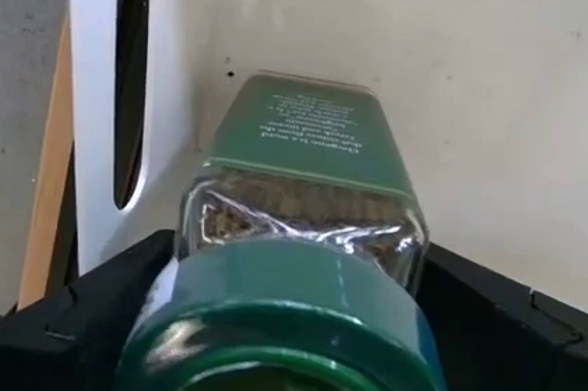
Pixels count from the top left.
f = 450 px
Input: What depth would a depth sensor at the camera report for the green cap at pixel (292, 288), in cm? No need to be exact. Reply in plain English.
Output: I'd say 6 cm.
